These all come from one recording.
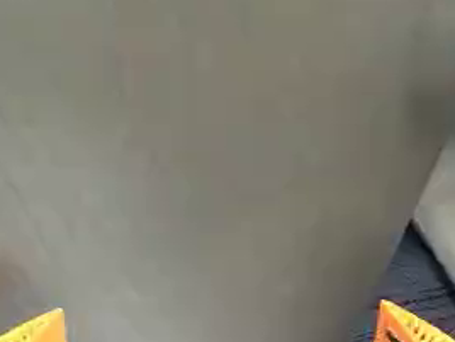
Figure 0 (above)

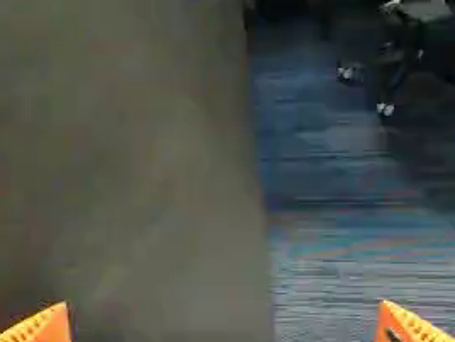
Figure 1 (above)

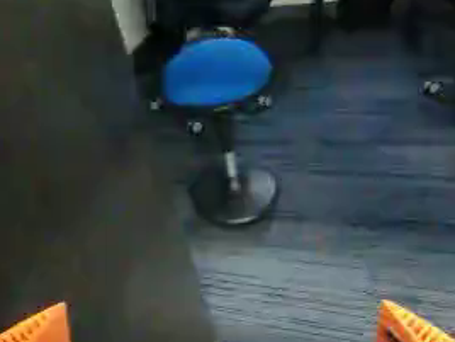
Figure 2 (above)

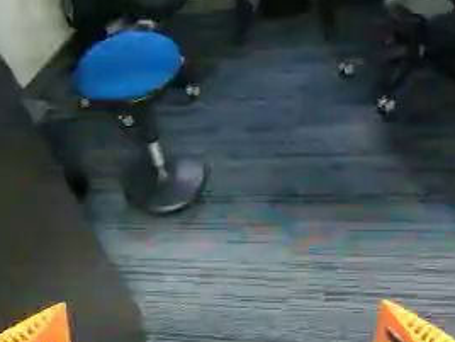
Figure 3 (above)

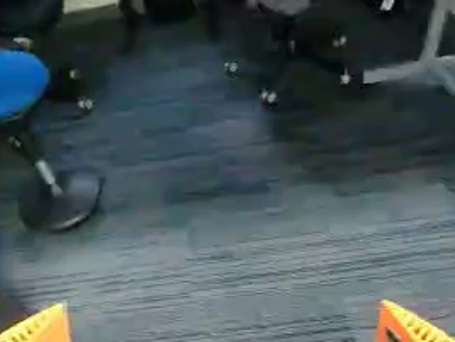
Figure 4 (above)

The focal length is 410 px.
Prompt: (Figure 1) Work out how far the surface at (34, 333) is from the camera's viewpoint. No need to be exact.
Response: ~15 centimeters.

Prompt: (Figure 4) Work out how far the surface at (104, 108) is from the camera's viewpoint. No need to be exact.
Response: ~208 centimeters.

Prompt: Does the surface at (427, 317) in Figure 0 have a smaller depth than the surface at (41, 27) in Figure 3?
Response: Yep.

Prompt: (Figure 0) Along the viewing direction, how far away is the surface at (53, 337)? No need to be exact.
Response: ~16 centimeters.

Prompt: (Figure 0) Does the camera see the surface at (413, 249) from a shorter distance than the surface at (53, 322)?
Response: Nope.

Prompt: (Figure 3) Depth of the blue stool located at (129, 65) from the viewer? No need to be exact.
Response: ~121 centimeters.

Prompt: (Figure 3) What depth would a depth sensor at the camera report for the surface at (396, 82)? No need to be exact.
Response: ~183 centimeters.

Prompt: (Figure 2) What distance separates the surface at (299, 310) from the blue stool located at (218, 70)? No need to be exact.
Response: ~73 centimeters.

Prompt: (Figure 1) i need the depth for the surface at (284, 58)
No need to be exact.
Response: ~233 centimeters.

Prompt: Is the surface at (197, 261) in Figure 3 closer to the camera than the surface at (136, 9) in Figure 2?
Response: Yep.

